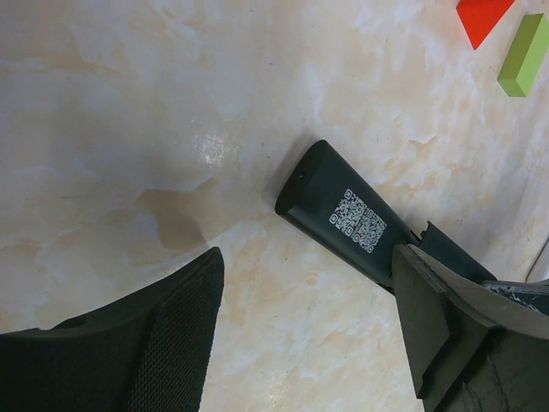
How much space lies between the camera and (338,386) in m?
0.239

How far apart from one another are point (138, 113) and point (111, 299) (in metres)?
0.070

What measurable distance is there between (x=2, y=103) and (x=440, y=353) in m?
0.140

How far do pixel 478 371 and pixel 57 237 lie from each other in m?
0.130

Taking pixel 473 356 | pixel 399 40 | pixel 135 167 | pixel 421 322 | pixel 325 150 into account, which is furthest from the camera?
pixel 399 40

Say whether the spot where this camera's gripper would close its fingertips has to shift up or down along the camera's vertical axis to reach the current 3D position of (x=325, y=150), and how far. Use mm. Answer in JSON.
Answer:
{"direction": "up", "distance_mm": 44}

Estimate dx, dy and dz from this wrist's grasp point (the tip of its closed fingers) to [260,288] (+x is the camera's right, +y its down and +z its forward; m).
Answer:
(-0.022, 0.021, 0.033)

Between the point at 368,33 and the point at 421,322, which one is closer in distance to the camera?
the point at 421,322

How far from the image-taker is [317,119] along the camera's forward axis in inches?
6.81

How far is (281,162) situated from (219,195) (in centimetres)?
3.2

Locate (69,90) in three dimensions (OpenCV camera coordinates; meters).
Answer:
(-0.062, -0.036, 0.120)

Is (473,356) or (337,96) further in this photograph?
(337,96)

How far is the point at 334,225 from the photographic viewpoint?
0.175 meters

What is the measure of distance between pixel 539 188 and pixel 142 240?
1.194 feet

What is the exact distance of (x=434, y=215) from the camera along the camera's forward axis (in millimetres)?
247

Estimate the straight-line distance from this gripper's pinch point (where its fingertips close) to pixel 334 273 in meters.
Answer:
0.065

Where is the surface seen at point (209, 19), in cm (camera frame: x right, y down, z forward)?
(-2.3, -6.7, 13.6)

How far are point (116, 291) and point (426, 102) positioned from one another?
0.188 meters

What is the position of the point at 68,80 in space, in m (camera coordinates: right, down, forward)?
(-0.063, -0.038, 0.120)

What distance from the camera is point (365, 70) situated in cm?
18.0

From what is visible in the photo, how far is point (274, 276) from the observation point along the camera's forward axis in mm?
185

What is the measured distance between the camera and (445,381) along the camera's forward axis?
0.091 metres

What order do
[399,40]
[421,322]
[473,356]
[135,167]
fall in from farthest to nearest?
[399,40], [135,167], [421,322], [473,356]

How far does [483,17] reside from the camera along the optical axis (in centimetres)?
19.8

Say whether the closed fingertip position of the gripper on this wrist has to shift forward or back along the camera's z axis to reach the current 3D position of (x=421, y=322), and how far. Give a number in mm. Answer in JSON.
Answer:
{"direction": "back", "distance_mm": 38}

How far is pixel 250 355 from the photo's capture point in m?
0.190

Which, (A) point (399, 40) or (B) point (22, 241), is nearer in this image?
(B) point (22, 241)
